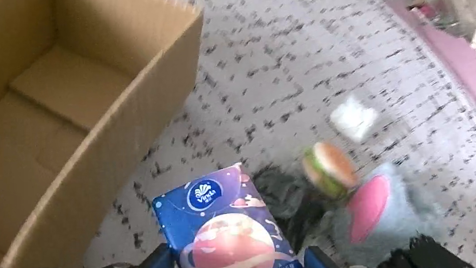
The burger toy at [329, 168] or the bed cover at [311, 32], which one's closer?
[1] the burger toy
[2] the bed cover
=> [1] the burger toy
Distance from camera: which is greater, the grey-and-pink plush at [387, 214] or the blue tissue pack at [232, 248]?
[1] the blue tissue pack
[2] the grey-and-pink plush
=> [2] the grey-and-pink plush
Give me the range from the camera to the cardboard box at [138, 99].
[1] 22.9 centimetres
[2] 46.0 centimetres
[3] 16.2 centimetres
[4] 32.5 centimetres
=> [3] 16.2 centimetres
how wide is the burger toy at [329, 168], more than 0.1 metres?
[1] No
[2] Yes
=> [1] No
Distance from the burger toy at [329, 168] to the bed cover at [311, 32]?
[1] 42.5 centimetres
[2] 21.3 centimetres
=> [2] 21.3 centimetres
